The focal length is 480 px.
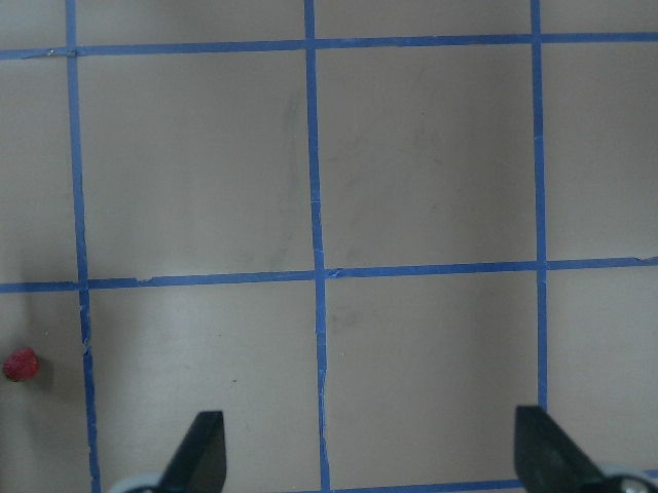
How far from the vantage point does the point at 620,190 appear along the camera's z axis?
0.510 metres

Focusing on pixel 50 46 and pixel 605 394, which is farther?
pixel 605 394

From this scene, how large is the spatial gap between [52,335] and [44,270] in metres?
0.068

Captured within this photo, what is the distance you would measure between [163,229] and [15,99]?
0.650ft

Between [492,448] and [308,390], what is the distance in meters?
0.211

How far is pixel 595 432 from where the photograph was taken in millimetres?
523

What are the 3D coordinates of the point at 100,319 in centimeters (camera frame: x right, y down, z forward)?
(-24.0, 7.5, 49.7)

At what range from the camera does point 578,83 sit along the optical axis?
502 millimetres

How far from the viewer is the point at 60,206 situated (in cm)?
48.9

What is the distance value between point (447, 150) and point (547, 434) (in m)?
0.411

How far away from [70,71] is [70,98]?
0.088 ft

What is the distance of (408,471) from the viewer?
0.518 metres

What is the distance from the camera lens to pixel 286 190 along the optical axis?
0.498m

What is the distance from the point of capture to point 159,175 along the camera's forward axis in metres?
0.492

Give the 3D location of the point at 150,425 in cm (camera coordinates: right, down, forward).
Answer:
(-19.0, 18.8, 50.5)

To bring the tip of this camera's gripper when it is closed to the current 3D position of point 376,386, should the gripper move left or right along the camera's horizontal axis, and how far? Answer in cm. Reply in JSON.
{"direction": "right", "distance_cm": 3.8}

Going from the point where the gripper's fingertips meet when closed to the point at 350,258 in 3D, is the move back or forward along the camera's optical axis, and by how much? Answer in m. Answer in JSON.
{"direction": "forward", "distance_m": 0.343}

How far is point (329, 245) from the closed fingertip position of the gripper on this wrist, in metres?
0.347

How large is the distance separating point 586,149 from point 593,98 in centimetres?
5.4

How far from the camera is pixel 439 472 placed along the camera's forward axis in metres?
0.519

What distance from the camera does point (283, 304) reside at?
19.83 inches

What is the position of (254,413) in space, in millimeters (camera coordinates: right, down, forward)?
(-81, 176, 508)

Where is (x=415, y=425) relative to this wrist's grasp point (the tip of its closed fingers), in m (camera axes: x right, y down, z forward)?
(0.080, 0.134, 0.355)
